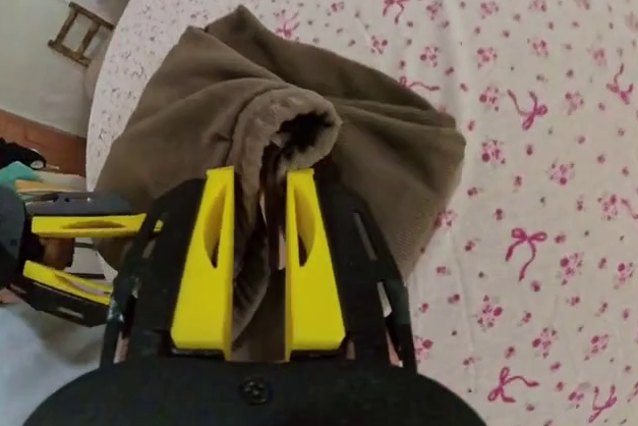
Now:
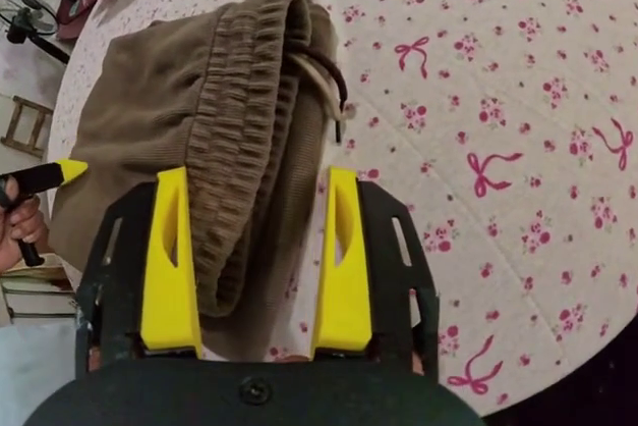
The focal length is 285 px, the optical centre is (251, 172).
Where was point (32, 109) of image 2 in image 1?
[87, 17]
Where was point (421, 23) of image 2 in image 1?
[551, 213]
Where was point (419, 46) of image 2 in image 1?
[536, 241]
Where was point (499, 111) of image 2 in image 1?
[553, 344]
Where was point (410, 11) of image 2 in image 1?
[549, 189]
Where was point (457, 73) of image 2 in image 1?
[548, 292]
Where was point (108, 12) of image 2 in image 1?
out of view
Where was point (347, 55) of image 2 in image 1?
[466, 207]
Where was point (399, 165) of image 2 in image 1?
[453, 350]
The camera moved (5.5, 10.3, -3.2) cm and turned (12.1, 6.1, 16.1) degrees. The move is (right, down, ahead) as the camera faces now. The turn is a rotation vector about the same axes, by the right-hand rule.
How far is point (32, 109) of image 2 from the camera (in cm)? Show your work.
In image 1: (87, 17)
Lens distortion: too large to triangulate
Depth by eye ≈ 147.9 cm
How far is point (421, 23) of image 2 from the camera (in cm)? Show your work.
In image 1: (551, 213)
Lens distortion: too large to triangulate
Depth by eye ≈ 16.1 cm
